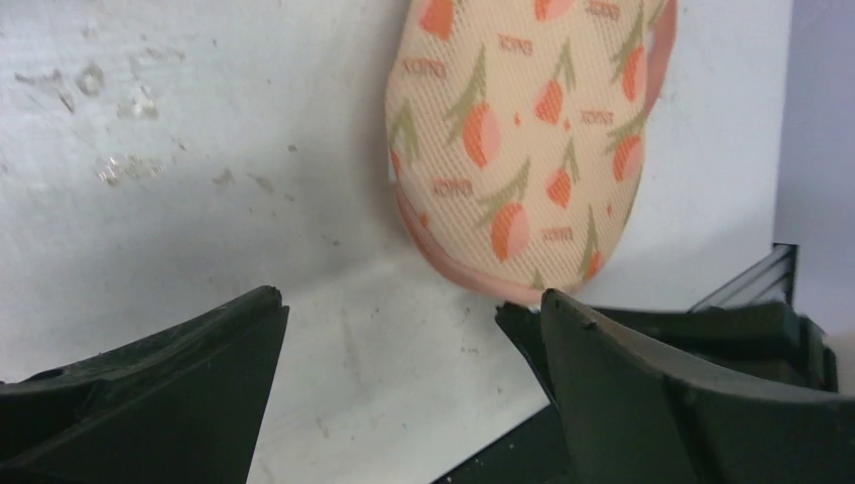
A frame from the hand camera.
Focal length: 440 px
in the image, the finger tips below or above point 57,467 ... above
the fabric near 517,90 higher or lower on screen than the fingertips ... higher
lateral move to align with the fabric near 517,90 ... 47 millimeters to the right
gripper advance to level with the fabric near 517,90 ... 104 millimeters
